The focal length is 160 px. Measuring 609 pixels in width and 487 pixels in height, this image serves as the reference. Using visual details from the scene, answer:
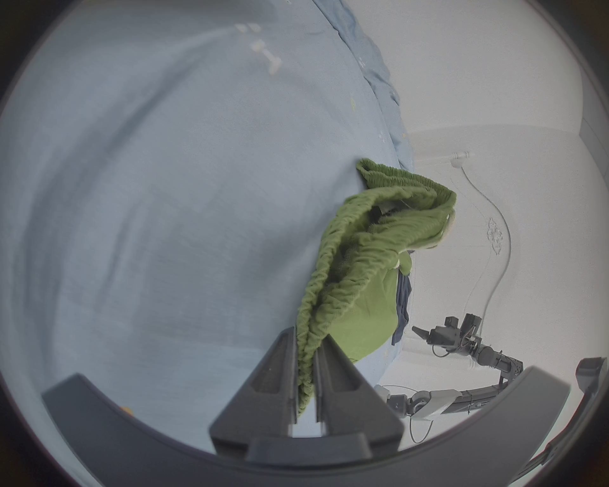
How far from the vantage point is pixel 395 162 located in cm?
58.0

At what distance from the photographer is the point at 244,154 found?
8.3 cm

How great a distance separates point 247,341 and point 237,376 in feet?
0.08

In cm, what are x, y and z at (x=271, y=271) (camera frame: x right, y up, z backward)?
(-2.1, -1.7, -10.1)

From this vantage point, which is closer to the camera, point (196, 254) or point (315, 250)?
point (196, 254)

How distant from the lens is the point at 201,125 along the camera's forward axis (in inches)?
2.43

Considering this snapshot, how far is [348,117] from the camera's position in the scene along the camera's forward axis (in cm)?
20.9

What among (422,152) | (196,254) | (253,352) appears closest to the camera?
(196,254)

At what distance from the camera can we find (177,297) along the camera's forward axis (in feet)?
0.19

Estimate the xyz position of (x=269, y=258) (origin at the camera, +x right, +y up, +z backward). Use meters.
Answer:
(-0.021, -0.009, -0.100)

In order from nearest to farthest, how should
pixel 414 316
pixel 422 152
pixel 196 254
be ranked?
1. pixel 196 254
2. pixel 414 316
3. pixel 422 152

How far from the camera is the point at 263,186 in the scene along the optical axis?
0.310 ft

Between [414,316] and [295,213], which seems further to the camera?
[414,316]

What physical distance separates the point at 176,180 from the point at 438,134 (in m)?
1.99

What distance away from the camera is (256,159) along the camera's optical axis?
0.296 ft

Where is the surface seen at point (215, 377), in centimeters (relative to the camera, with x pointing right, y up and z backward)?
(-4.7, -7.1, -6.5)

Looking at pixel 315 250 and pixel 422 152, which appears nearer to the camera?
pixel 315 250

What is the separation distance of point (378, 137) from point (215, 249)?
47.7 centimetres

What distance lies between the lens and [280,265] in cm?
10.7

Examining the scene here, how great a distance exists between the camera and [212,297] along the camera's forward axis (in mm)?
71

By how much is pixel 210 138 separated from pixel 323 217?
10.6cm

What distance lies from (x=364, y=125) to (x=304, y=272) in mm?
320

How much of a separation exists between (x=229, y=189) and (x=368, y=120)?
1.262 feet
